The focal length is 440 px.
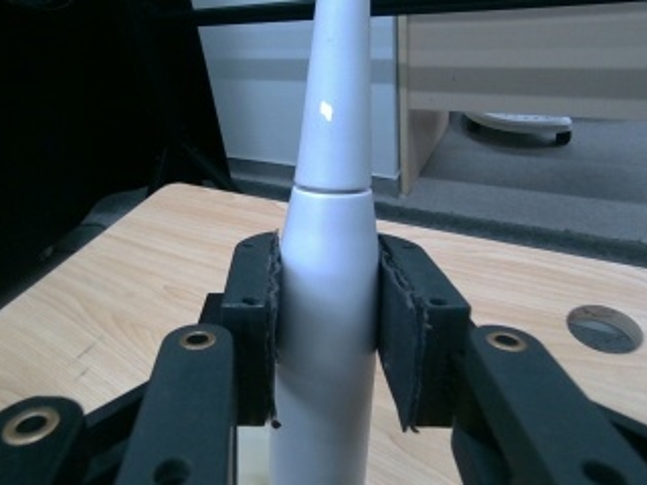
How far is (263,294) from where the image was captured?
0.076 metres

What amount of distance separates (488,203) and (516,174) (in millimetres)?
201

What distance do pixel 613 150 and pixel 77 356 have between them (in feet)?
5.962

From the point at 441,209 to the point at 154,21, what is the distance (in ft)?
3.337

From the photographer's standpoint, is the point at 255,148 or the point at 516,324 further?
the point at 255,148

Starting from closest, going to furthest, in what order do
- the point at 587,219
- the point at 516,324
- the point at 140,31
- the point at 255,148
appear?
the point at 516,324 → the point at 140,31 → the point at 587,219 → the point at 255,148

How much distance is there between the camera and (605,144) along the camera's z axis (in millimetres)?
1667

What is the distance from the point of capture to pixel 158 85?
1197 mm

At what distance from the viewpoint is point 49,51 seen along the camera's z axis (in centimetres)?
107.5

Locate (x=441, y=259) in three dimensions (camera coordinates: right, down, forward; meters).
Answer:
(0.115, 0.017, 0.445)

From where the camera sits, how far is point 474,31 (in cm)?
113.5

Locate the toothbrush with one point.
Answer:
(330, 263)

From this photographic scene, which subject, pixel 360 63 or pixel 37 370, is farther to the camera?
pixel 37 370

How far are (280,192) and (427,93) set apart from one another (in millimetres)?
657

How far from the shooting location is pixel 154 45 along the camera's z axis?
3.744ft

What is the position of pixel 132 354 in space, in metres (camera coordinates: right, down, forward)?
(-0.175, 0.103, 0.389)

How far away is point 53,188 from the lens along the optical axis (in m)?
1.172

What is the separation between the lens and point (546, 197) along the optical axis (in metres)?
1.464
